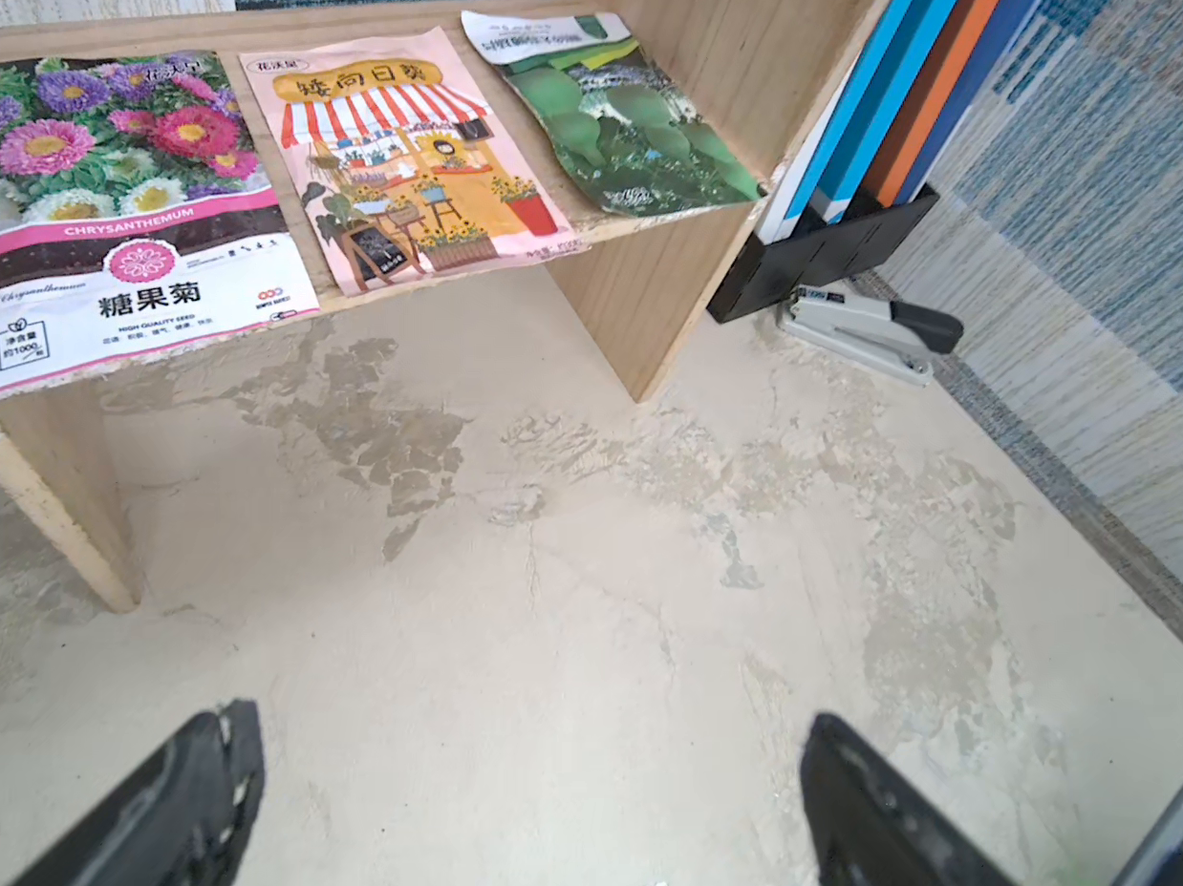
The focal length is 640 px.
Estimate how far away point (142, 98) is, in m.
0.289
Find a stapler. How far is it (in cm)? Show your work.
Location: (892, 336)
Endpoints: (785, 300), (945, 353)
Span in pixels = sqrt((945 - 785)^2 + (353 - 300)^2) = 169 px
Real span ≈ 14.7 cm
Distance = focal length * real span / span in pixels = 640 * 14.7 / 169 = 55.7 cm
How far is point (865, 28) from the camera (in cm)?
30.2
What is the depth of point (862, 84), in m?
0.449
